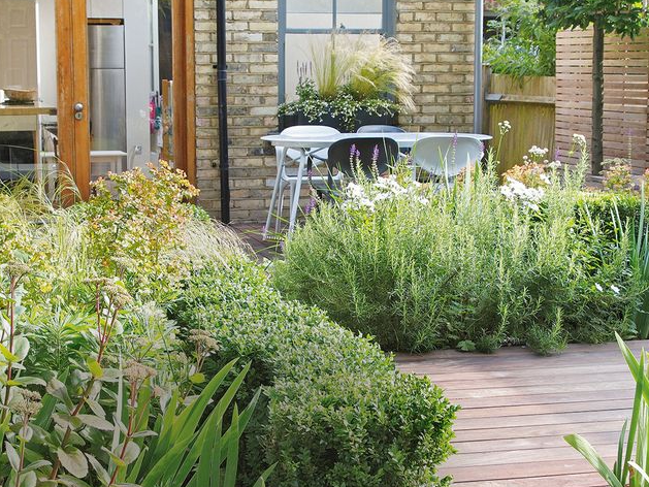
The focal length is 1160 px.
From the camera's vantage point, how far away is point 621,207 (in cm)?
571

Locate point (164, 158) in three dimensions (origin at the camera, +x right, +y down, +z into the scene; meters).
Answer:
(-1.28, -0.68, 9.33)

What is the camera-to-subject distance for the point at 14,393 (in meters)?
2.33

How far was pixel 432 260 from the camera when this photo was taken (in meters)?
4.74

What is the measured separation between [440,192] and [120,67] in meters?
4.42

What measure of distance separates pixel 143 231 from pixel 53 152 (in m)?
5.16

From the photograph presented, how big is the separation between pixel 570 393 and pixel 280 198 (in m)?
4.74

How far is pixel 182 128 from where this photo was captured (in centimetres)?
937

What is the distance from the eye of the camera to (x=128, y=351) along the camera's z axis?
2.79 m

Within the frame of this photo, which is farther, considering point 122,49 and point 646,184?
point 122,49

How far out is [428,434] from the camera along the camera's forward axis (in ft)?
7.48

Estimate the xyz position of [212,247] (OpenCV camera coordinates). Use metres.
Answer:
(-0.48, 0.02, 4.96)

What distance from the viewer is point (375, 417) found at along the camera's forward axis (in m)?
2.28

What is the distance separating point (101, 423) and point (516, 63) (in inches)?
392

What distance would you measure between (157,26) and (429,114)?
7.68 ft

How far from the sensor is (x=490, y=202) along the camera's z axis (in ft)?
17.2

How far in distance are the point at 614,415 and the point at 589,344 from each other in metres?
1.09

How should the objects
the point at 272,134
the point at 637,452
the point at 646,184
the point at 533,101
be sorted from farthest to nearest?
the point at 533,101 → the point at 272,134 → the point at 646,184 → the point at 637,452

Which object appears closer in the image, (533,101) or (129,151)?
(129,151)

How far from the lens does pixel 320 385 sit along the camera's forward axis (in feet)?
8.02

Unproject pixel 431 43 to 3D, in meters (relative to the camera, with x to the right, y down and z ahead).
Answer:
(0.89, -1.65, 9.65)

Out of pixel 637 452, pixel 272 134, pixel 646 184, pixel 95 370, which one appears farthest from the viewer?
pixel 272 134

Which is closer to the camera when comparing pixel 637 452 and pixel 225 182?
pixel 637 452
